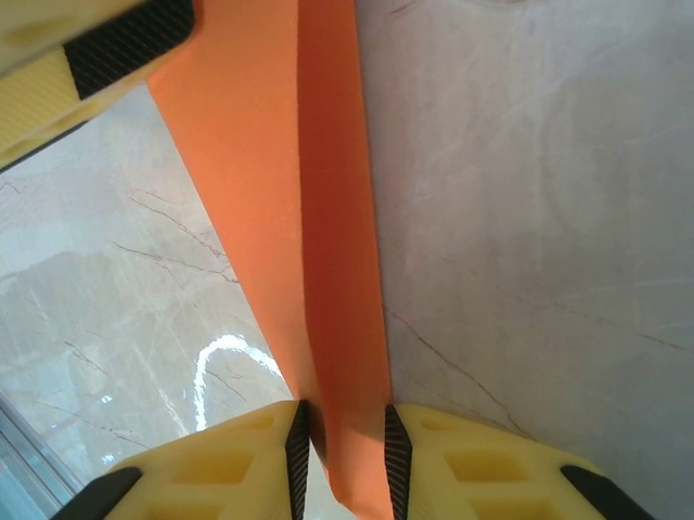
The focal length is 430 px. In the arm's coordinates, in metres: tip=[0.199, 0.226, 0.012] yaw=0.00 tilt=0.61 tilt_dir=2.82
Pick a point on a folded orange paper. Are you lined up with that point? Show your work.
Folded orange paper: at (326, 217)
Where the gripper would land, going straight down: (348, 422)
Offset right in the image ≈ -0.004 m
Offset up in the image ≈ 0.045 m
Image right, in the arm's axes = (cos(yaw), sin(yaw)) = (cos(0.00), sin(0.00)) = (1.000, 0.000)
Image up, in the arm's axes = (-sin(yaw), cos(yaw)) = (0.000, 1.000)
Move = offset right × image right + offset up × image up = -0.004 × (1.000, 0.000) + 0.045 × (0.000, 1.000) = (-0.004, 0.045) m
Goal = tip + move = (0.199, 0.226) + (-0.004, 0.045) = (0.195, 0.271) m
Length of the move = √((-0.004)² + 0.045²) = 0.045 m
Lined up (within 0.02 m)? 0.045 ≥ 0.02, so no
